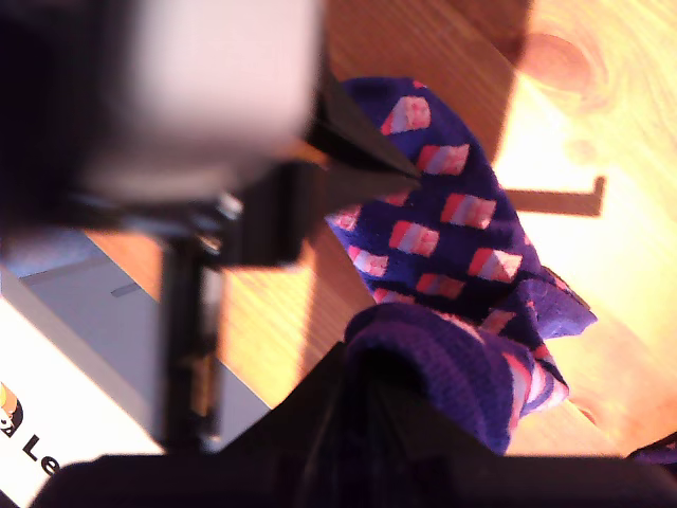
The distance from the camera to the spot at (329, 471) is 94 millimeters.
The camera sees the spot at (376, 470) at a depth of 99 millimeters.
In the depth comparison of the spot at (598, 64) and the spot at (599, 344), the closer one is the spot at (598, 64).
